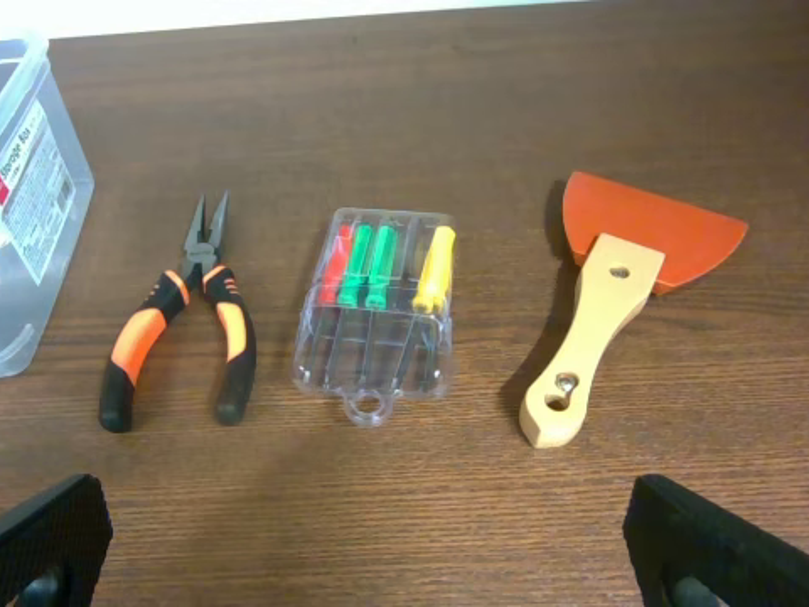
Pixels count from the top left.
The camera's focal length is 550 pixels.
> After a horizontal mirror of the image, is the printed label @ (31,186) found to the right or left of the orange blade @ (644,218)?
Right
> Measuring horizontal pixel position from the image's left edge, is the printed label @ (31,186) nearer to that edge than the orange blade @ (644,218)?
Yes
